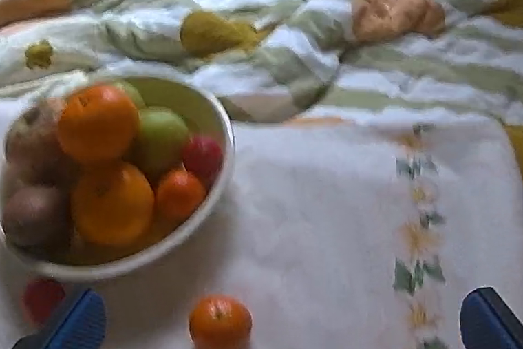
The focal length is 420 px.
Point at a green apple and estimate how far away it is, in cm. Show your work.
Pixel: (164, 133)
Opposite edges: (155, 177), (167, 108)
Apparent span = √((167 − 155)² + (177 − 108)²) = 70 px
True span ≈ 5.1 cm
Depth = focal length × true span / apparent span = 420 × 5.1 / 70 = 30.6 cm
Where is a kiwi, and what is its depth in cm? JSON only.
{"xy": [38, 211], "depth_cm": 24.0}
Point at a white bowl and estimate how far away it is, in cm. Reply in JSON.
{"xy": [202, 112], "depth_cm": 34.0}
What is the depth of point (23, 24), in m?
0.780
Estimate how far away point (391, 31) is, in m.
0.777
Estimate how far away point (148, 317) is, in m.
0.255
